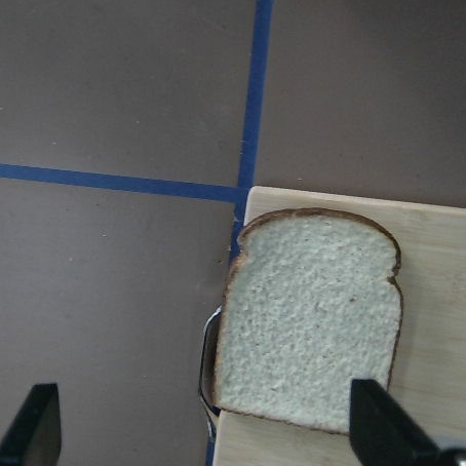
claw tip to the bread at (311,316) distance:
15 centimeters
